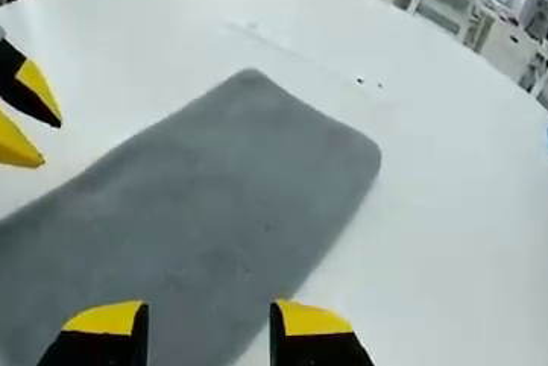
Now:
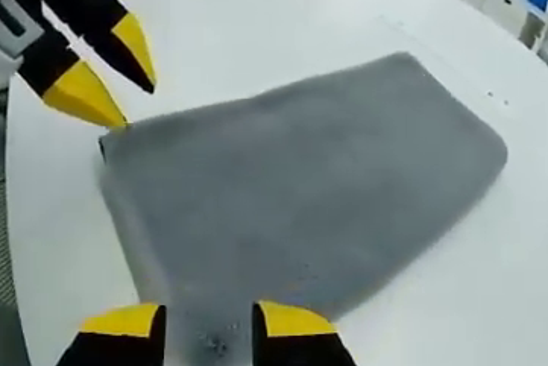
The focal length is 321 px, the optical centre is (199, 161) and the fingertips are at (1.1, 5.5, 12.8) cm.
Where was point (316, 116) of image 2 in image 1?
[178, 161]
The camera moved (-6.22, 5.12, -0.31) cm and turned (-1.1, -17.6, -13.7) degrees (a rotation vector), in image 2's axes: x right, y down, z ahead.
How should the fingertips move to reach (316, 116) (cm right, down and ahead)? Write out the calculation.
Same point in image 1: (178, 161)
Lens distortion: too large to triangulate
Depth ≈ 28.3 cm
Right of the camera ≈ 10.9 cm
Down from the camera ≈ -4.2 cm
Offset = (right, down, depth) - fingertips = (10.9, -4.2, 28.3) - (1.1, 5.5, 12.8) = (9.8, -9.7, 15.5) cm
Between the fingers? no
